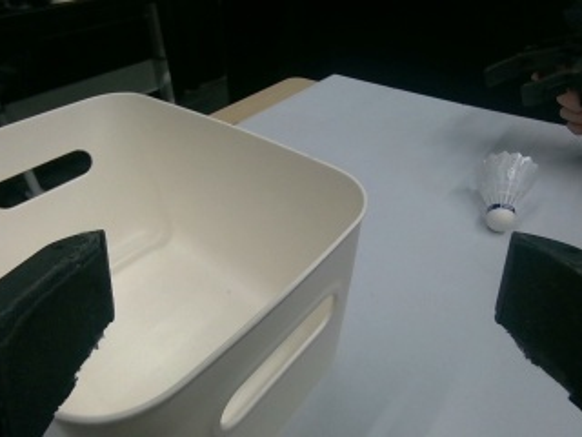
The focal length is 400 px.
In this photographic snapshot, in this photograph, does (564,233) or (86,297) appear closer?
(86,297)

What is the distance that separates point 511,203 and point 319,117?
331 millimetres

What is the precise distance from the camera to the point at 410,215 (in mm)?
441

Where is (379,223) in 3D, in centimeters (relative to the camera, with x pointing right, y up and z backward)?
(9.4, -0.5, -43.1)

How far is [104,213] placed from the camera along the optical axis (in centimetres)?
36.1

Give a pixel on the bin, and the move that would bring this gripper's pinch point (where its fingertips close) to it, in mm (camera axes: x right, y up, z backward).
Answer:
[157,274], offset (-128, -44, -248)

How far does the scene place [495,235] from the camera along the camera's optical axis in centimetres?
41.1

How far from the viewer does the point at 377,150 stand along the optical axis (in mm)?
556

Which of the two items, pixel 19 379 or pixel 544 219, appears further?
pixel 544 219

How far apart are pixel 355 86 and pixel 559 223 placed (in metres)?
0.428

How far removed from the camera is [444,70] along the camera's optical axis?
72.9cm

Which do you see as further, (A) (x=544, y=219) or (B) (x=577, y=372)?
(A) (x=544, y=219)

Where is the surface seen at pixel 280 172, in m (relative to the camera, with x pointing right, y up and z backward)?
(-0.007, 0.031, -0.261)

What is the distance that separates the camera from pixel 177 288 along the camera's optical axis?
1.143ft

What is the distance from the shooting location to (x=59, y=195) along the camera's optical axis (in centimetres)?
32.5

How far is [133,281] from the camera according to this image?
1.162 ft

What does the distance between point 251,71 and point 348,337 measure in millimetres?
1456

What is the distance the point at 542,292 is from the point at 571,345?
10mm
